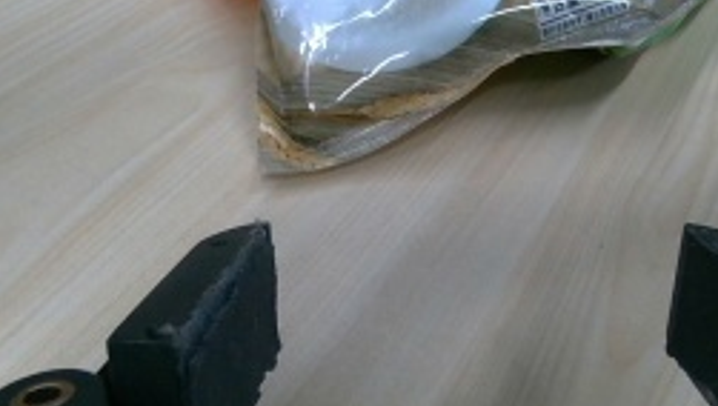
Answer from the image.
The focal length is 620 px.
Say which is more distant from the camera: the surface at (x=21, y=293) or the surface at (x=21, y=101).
surface at (x=21, y=101)
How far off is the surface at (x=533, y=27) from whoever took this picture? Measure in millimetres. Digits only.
203
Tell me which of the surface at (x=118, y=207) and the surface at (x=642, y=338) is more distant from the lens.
surface at (x=118, y=207)
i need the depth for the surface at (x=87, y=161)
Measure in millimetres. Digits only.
210
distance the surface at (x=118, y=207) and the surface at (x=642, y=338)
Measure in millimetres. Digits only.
159
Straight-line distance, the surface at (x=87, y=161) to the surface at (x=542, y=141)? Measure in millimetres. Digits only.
151
